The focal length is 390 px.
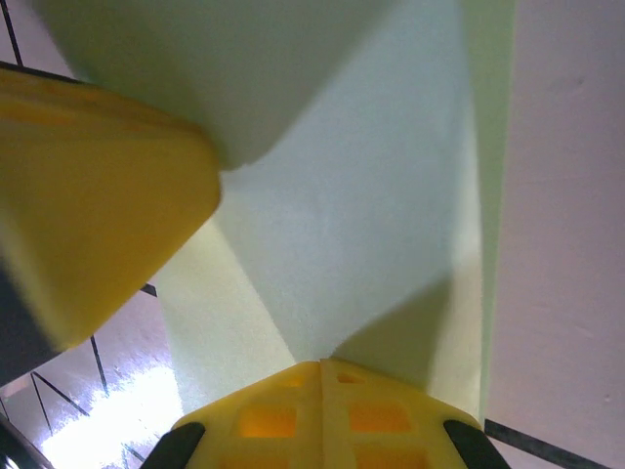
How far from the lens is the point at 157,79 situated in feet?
0.307

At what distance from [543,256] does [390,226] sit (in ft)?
0.082

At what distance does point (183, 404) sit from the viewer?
13.9cm

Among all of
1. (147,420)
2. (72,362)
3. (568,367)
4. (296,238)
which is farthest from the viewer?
(72,362)

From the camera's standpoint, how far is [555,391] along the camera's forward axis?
0.064 metres

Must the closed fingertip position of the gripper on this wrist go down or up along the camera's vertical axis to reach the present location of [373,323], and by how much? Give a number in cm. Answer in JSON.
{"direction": "up", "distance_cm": 1.7}

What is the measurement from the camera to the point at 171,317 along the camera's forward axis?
0.125m

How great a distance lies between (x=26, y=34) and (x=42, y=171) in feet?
0.345

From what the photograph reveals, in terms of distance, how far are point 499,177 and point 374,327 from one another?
0.039 m

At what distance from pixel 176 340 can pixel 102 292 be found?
0.072 m

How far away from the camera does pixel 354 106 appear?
2.67 inches

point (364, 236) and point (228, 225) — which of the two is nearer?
point (364, 236)

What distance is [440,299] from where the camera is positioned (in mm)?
70

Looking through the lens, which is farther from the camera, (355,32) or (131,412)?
(131,412)

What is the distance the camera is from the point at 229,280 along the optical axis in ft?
0.336

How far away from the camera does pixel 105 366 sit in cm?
17.0

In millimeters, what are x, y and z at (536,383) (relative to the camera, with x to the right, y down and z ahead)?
(38, 25, 65)

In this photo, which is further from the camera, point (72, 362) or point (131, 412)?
point (72, 362)

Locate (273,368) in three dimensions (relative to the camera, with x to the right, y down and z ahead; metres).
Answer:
(-0.010, 0.035, 0.104)

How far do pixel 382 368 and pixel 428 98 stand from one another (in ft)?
0.180

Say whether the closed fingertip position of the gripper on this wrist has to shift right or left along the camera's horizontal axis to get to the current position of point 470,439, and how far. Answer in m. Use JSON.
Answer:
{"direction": "right", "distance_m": 0.022}

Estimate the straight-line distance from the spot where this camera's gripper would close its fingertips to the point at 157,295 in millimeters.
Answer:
64

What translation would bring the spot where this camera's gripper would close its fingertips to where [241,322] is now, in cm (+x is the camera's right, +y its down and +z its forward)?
(-2.1, -1.1, 1.2)

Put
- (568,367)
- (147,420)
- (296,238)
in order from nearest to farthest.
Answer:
(568,367), (296,238), (147,420)

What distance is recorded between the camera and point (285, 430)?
7.2cm

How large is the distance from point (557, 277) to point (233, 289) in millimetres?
74

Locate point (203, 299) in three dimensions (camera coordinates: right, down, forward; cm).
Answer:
(-3.1, 1.8, 11.2)
